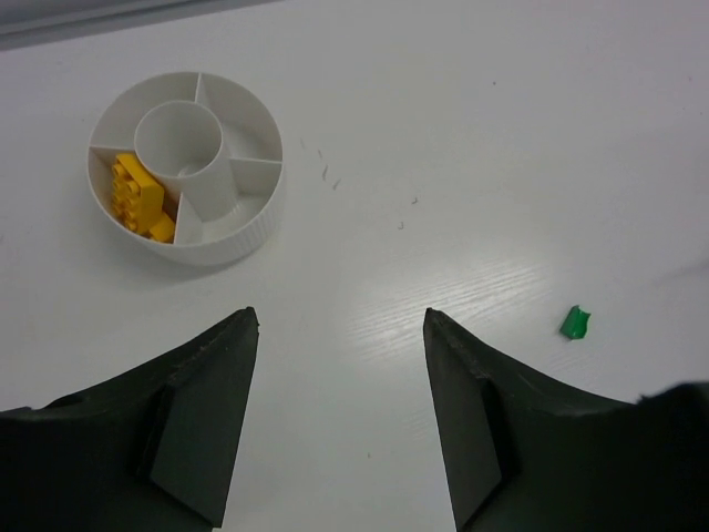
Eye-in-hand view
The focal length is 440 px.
Which side should I shove the white divided dish @ [205, 137] from, right or left, so it slides out of the frame across the closer side edge?
Right.
Would a person facing the camera need to reach to their right to get the white divided dish @ [205, 137]?
Yes.
Are both of these false from the camera's view: 'the small green lego @ [574, 327] is left of the gripper' and 'the gripper is right of the small green lego @ [574, 327]'?
Yes.
If the gripper swept sideways toward the small green lego @ [574, 327], which of its sides, left or right, would the gripper reach first, as seen from the camera?
Left.
